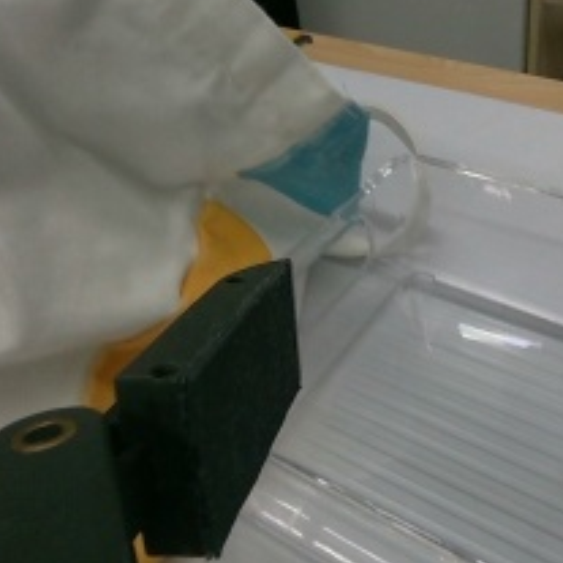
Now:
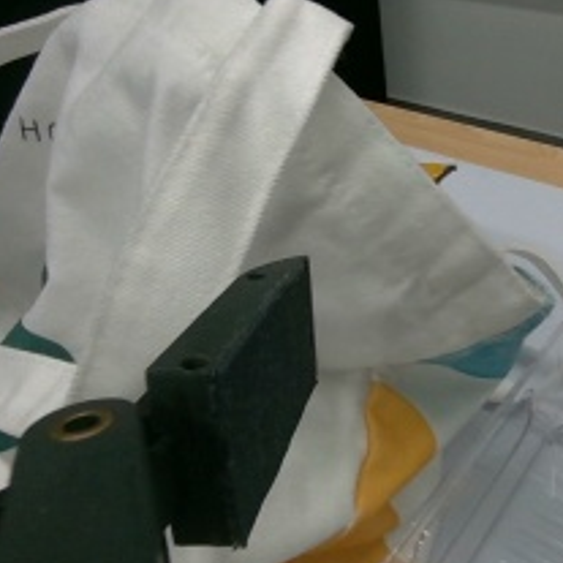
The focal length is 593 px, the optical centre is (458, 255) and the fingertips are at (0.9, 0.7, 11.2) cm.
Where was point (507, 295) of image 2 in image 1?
[310, 88]
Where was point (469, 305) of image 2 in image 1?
[276, 101]
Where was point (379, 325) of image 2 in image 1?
[192, 122]
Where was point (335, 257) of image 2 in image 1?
[135, 45]
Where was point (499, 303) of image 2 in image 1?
[303, 96]
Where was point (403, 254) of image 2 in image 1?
[205, 45]
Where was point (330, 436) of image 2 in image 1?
[158, 240]
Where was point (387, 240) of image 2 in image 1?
[187, 30]
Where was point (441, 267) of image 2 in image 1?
[243, 59]
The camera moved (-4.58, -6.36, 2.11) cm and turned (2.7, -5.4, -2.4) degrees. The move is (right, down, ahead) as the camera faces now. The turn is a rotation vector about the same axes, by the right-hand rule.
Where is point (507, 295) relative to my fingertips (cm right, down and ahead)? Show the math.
In image 1: (310, 88)
Lens distortion: small
With the camera's turn undone = (310, 88) rotated by (-2.7, 5.4, 2.4) degrees = (376, 116)
Shift in y = 116 - 295 = -179 px
Pixels from centre = 116 - 255 = -139 px
Depth = (focal length * move down - pixels from centre * move ahead) / shift = (593 * (-6.36) - (-139) * 2.11) / (-179) = (-3771.48 - (-293.29)) / (-179) = -3478.19 / (-179) = 19.4 cm
Right of the camera = (x - centre x) * depth / focal length = (507 - 458) * 19.4 / 593 = 1.6 cm
Down from the camera = (y - centre y) * depth / focal length = (295 - 255) * 19.4 / 593 = 1.3 cm
From the fingertips = (right, down, depth) - fingertips = (1.6, 1.3, 19.4) - (0.9, 0.7, 11.2) = (0.7, 0.6, 8.2) cm
Would the fingertips close on that exact spot? no
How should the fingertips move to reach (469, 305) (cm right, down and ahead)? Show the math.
In image 1: (276, 101)
Lens distortion: small
With the camera's turn undone = (276, 101) rotated by (-2.7, 5.4, 2.4) degrees = (343, 128)
Shift in y = 128 - 305 = -177 px
Pixels from centre = 128 - 255 = -127 px
Depth = (focal length * move down - pixels from centre * move ahead) / shift = (593 * (-6.36) - (-127) * 2.11) / (-177) = (-3771.48 - (-267.97)) / (-177) = -3503.51 / (-177) = 19.8 cm
Right of the camera = (x - centre x) * depth / focal length = (469 - 458) * 19.8 / 593 = 0.4 cm
Down from the camera = (y - centre y) * depth / focal length = (305 - 255) * 19.8 / 593 = 1.7 cm
From the fingertips = (right, down, depth) - fingertips = (0.4, 1.7, 19.8) - (0.9, 0.7, 11.2) = (-0.5, 1.0, 8.6) cm
Would the fingertips close on that exact spot? no
